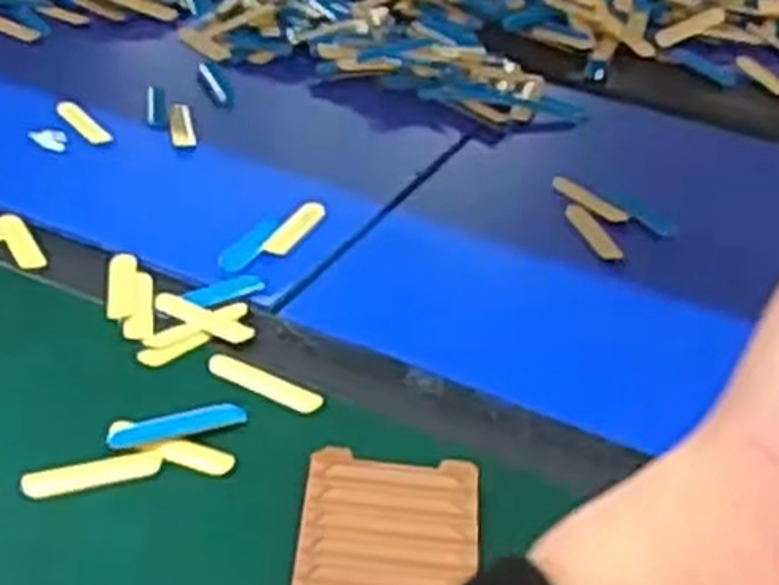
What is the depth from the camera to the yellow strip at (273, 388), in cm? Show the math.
Edge pixels: (208, 359), (320, 409)
Physical size across the line of sight ≈ 6.0 cm
Apparent size = √((320 − 208)² + (409 − 359)²) = 123 px
Focal length ≈ 1200 px
Distance = focal length × physical size ÷ apparent size = 1200 × 6.0 ÷ 123 = 58.5 cm
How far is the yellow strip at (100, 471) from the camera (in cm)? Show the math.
Edge pixels: (20, 490), (162, 461)
Physical size across the line of sight ≈ 6.5 cm
Apparent size = √((162 − 20)² + (490 − 461)²) = 145 px
Distance = focal length × physical size ÷ apparent size = 1200 × 6.5 ÷ 145 = 53.8 cm
